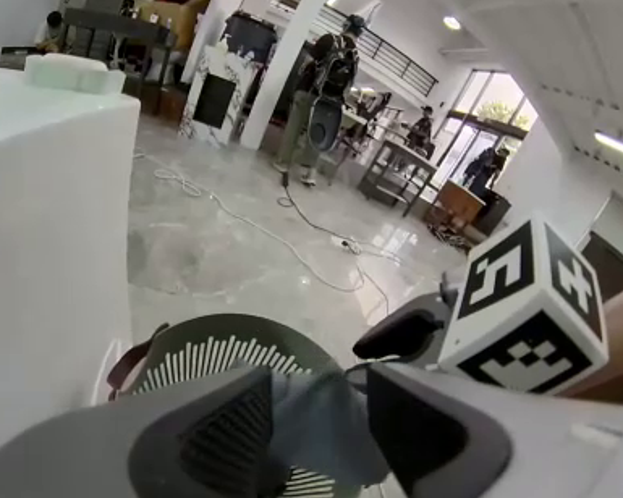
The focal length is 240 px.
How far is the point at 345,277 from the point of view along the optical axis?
1.21 meters

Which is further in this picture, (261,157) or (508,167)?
(508,167)

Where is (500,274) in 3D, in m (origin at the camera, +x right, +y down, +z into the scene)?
(0.097, 0.013, 0.107)

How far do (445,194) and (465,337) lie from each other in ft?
12.49

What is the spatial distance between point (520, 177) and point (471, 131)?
2.25 m

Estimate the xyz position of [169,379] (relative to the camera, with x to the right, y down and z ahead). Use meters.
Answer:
(-0.249, 0.228, 0.363)

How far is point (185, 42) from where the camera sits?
1868mm

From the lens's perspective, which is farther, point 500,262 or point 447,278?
point 447,278

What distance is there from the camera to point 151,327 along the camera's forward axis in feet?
1.88

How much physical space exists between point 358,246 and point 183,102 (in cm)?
214.8

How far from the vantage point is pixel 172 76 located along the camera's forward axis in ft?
7.00

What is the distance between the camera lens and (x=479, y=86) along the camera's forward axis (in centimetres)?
539.0

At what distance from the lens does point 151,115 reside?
1.94 metres

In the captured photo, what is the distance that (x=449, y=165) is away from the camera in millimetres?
6197

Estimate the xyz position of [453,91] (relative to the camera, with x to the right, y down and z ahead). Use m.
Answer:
(4.320, -4.818, 6.065)

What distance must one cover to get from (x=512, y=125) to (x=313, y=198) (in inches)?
241.04

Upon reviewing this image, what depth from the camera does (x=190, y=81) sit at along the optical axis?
207.5cm

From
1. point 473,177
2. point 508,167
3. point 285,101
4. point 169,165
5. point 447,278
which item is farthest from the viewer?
point 508,167

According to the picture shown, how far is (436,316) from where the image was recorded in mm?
177

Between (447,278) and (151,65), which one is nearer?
(447,278)

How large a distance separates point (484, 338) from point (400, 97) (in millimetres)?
8971

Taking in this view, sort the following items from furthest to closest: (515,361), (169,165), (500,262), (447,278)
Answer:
(169,165), (447,278), (500,262), (515,361)

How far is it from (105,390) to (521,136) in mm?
7279
